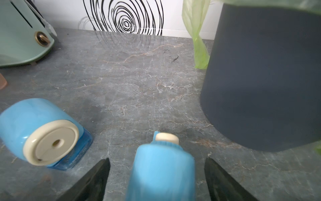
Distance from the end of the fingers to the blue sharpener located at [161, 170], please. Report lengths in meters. about 0.012 m
